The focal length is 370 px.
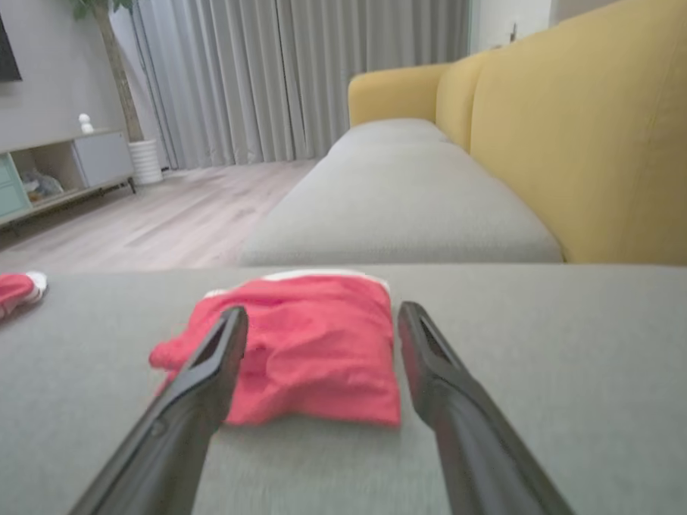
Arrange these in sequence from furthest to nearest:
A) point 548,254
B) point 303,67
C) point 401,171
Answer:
1. point 303,67
2. point 401,171
3. point 548,254

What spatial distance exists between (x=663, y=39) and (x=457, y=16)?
10.867ft

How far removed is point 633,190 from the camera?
1.697 feet

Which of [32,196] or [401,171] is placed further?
[32,196]

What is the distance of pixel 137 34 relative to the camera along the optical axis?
3.50 meters

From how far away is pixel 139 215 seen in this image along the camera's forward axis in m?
2.32

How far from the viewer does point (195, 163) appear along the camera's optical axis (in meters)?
3.92

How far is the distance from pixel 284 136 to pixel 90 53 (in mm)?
1713

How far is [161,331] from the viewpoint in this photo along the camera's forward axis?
0.34 m

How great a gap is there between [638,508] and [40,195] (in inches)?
117.61

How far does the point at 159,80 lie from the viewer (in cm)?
364.5

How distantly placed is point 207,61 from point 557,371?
406.4 centimetres

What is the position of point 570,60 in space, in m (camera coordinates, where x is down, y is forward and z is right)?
(-0.340, 0.687, 0.391)

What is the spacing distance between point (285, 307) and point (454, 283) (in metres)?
0.20

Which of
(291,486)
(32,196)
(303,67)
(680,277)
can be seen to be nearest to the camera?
(291,486)

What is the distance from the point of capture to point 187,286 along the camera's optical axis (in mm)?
438

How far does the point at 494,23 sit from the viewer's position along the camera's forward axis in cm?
239.3

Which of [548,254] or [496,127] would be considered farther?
[496,127]

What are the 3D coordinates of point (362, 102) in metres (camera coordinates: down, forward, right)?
(-1.086, 2.735, 0.128)

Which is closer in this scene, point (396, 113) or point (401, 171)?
point (401, 171)

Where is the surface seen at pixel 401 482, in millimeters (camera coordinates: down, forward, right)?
(120, 192, 31)

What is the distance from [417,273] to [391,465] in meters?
0.26

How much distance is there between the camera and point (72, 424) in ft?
0.78
